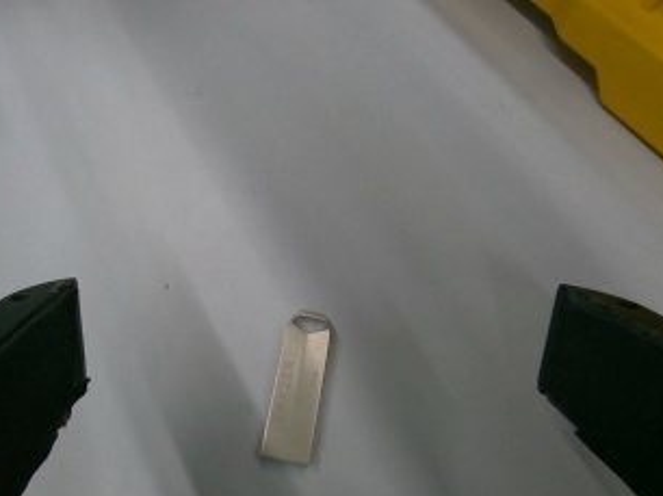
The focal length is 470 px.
### What does the small flat metal USB stick measure across?
about 1.3cm

### Estimate depth: the small flat metal USB stick.
about 12.3cm

### Tell me the actual length of the small flat metal USB stick.
about 3.9cm

